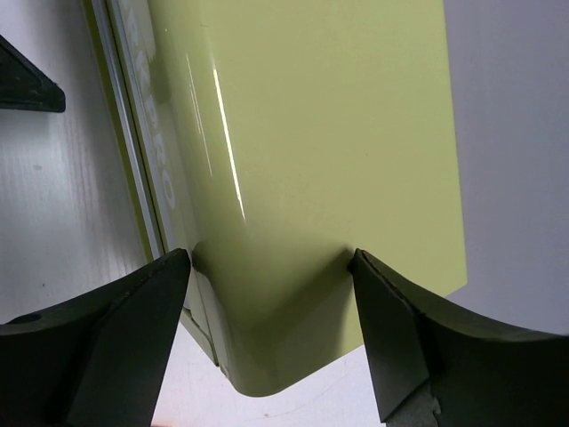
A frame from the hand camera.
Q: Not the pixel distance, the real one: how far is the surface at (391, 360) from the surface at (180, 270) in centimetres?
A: About 8.4 cm.
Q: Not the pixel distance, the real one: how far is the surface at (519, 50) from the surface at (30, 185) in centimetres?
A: About 55.9 cm.
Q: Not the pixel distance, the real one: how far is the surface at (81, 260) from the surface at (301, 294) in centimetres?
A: About 22.2 cm.
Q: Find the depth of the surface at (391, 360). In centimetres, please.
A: About 9.9 cm.
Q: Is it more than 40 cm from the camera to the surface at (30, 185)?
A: No.
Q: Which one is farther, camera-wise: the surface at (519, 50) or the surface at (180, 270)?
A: The surface at (519, 50).
